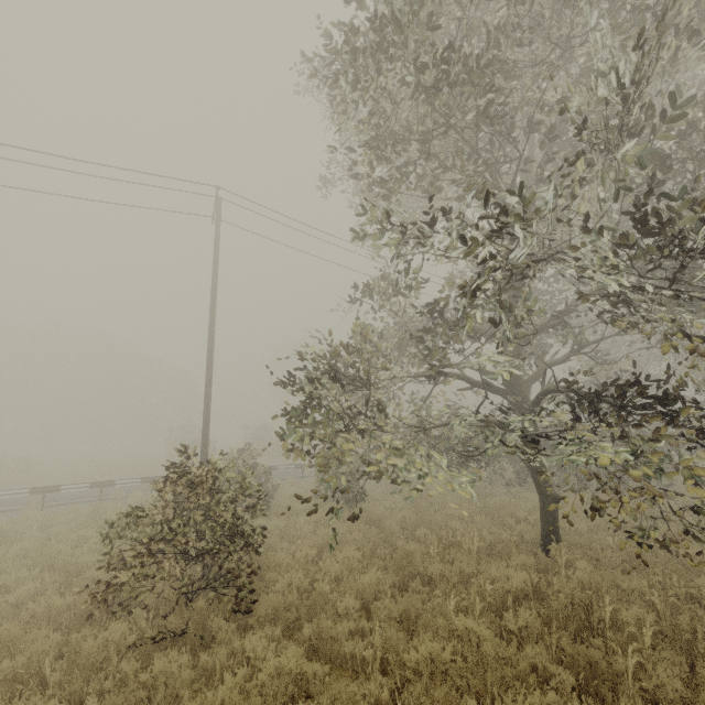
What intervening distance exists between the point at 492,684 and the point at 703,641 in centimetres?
305

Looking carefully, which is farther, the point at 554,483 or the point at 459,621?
the point at 554,483

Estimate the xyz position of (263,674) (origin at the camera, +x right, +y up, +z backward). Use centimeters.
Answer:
(-103, -376, -411)

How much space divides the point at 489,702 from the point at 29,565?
1057 cm

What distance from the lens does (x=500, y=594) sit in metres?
6.30

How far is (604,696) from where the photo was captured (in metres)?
4.14

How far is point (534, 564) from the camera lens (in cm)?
748

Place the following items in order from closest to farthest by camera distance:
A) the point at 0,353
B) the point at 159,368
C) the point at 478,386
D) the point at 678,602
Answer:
the point at 678,602
the point at 478,386
the point at 0,353
the point at 159,368

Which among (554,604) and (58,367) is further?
(58,367)

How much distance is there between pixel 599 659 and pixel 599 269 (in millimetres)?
4709

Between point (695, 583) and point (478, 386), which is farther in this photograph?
point (478, 386)

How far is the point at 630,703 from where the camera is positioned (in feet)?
13.1

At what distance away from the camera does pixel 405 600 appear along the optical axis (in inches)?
237

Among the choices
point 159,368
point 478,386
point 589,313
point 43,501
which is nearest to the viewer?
point 478,386

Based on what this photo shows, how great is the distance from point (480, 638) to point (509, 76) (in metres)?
8.46

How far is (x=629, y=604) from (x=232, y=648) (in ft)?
22.5

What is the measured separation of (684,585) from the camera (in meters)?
6.08

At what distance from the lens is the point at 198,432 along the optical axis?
33.8 m

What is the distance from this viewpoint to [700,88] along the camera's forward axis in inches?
337

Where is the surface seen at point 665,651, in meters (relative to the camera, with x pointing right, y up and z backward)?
(4.22, -4.02, -4.74)

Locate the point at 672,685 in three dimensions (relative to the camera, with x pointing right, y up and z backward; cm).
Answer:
(379, -395, -418)
